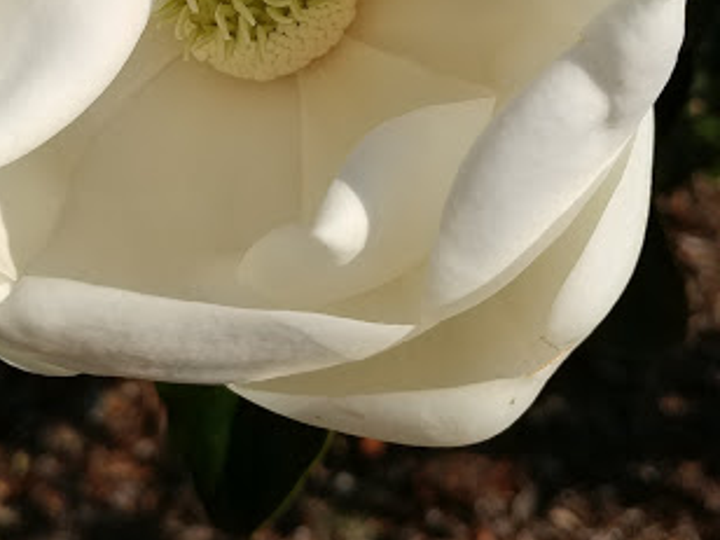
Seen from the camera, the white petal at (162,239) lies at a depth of 30.9 cm.
